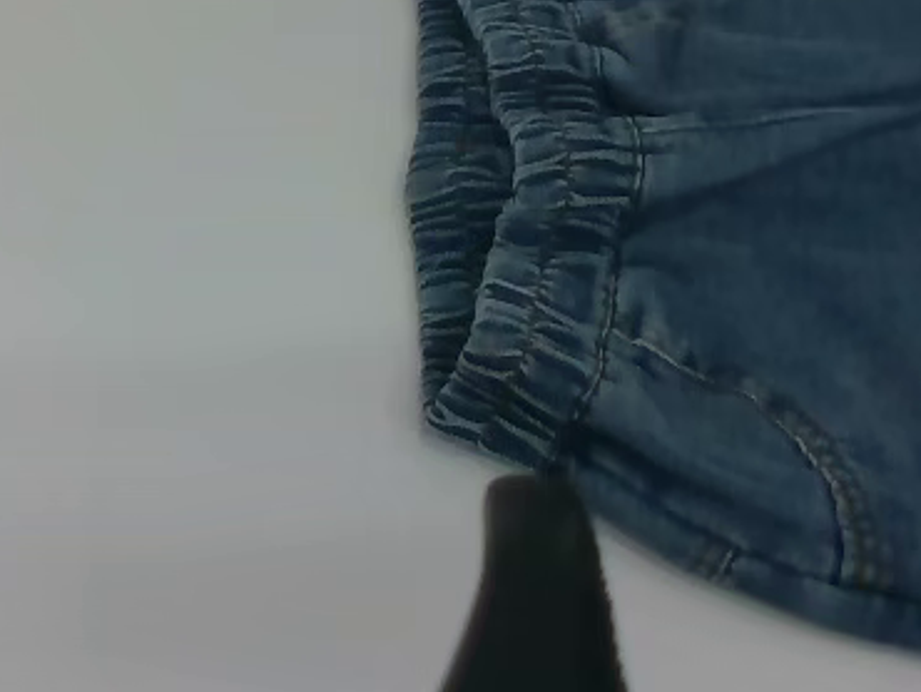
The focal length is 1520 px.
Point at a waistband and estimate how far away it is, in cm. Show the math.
Pixel: (523, 232)
Endpoints: (409, 190), (638, 190)
Span in pixels = 638 - 409 = 229 px
Real span ≈ 7.8 cm
Distance = focal length * real span / span in pixels = 1520 * 7.8 / 229 = 51.8 cm
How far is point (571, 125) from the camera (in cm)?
52.3
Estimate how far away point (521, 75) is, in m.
0.547
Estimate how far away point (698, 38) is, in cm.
56.8
